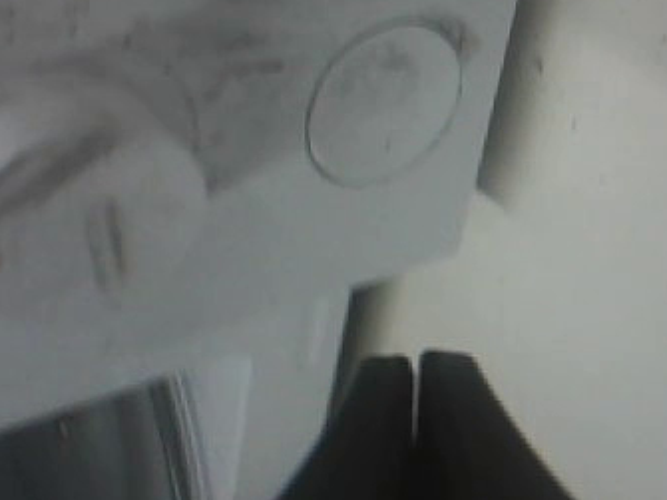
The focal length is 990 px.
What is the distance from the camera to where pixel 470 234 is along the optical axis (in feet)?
0.804

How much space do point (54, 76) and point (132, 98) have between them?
1.1 centimetres

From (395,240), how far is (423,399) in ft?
0.347

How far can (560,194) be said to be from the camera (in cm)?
21.5

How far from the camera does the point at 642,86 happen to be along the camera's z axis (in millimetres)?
188

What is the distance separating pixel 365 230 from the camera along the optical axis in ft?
0.662

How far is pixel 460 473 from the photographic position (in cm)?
9.0

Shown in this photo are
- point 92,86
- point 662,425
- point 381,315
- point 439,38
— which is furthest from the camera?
point 381,315

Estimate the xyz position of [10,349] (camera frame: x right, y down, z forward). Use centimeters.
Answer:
(-5.3, 1.6, 17.1)

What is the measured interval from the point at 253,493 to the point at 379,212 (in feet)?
0.249

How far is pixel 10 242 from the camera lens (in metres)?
0.140

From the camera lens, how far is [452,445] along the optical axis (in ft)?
0.310

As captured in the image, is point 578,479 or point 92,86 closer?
point 92,86

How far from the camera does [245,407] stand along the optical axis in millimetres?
215

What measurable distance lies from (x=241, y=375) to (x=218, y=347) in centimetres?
1.4

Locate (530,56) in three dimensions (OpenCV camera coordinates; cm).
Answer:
(4.3, -4.2, 21.3)

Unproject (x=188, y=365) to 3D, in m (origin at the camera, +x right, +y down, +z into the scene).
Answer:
(-0.028, 0.022, 0.197)

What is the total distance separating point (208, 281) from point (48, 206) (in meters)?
0.050

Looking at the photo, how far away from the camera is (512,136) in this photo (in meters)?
0.224

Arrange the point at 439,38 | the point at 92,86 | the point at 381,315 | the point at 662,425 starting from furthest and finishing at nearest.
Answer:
the point at 381,315 > the point at 662,425 > the point at 439,38 > the point at 92,86

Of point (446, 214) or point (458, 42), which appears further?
point (446, 214)

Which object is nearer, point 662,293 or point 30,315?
point 30,315

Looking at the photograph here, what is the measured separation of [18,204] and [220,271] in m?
0.054
